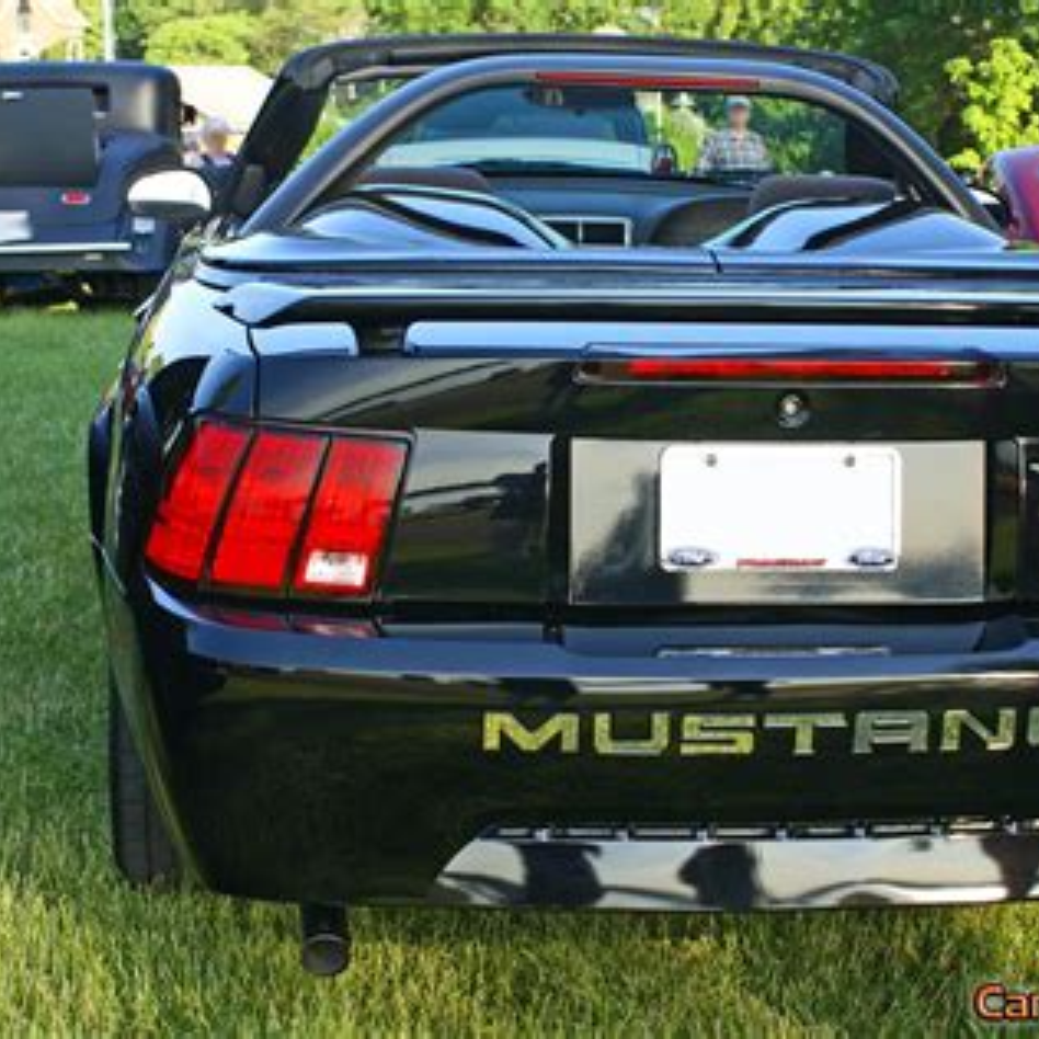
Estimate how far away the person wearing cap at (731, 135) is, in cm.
602.0
